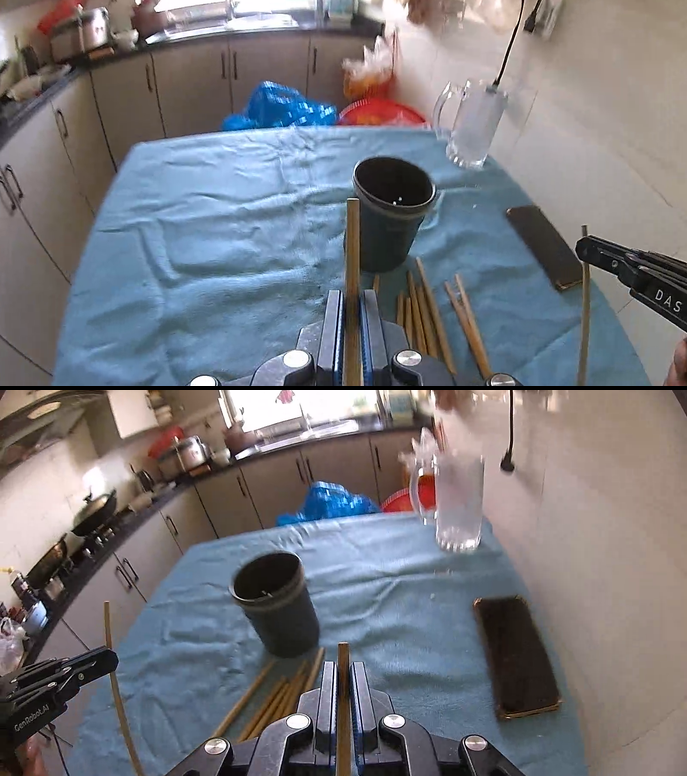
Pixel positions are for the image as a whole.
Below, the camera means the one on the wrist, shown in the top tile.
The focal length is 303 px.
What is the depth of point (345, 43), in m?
1.239
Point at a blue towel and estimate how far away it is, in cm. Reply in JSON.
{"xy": [197, 237], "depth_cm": 32.8}
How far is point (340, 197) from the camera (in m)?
0.412
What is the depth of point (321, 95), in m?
1.398
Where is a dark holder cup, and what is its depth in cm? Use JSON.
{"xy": [392, 217], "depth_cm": 27.0}
